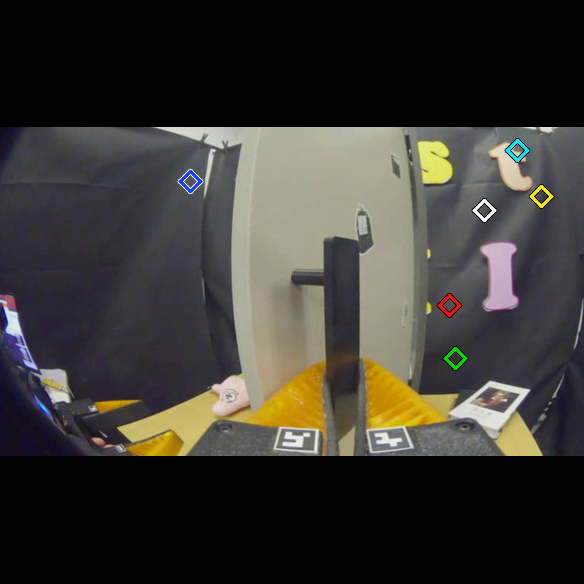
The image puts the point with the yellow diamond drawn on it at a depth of 22.8 centimeters.
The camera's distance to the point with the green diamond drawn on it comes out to 36.1 centimeters.
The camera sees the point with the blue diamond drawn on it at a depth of 61.3 centimeters.
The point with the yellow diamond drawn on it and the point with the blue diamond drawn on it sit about 87.4 centimeters from each other.
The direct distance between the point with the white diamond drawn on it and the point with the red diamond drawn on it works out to 21.1 centimeters.
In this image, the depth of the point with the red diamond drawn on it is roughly 36.2 centimeters.
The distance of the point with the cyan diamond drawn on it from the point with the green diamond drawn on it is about 49.4 centimeters.
